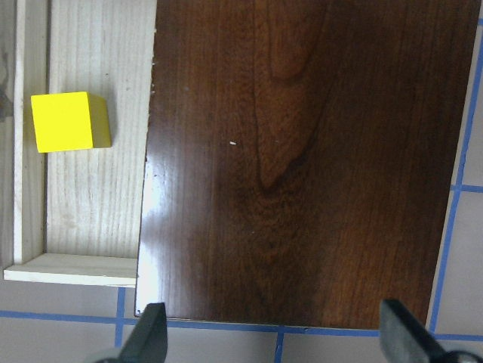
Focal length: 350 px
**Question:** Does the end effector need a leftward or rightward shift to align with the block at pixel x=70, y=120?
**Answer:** left

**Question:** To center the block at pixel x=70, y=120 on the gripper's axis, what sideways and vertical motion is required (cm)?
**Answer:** left 16.3 cm, up 9.4 cm

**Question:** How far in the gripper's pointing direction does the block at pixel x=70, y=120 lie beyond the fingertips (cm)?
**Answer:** approx. 15.2 cm

